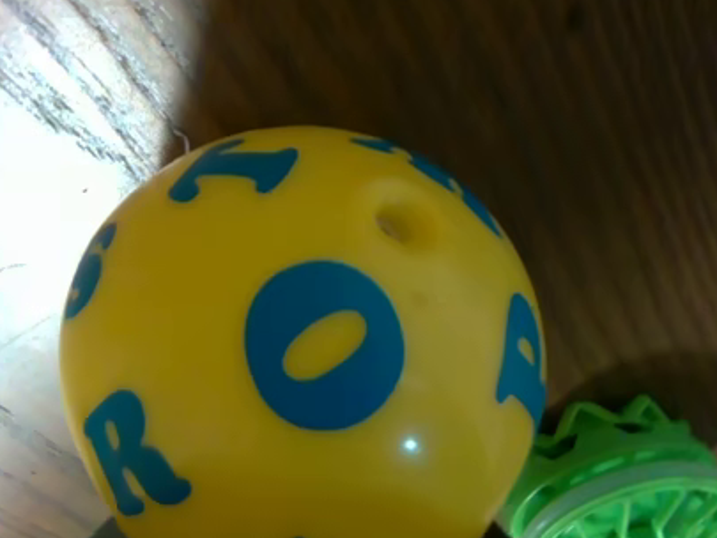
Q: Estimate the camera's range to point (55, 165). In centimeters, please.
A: roughly 9.1 centimeters
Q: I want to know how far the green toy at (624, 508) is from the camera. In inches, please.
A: roughly 5.0 inches
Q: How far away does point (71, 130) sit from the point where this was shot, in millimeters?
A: roughly 88 millimeters
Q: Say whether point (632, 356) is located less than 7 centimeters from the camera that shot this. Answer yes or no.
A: no
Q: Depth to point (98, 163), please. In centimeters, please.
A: roughly 9.2 centimeters
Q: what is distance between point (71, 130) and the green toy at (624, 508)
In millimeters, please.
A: roughly 133 millimeters
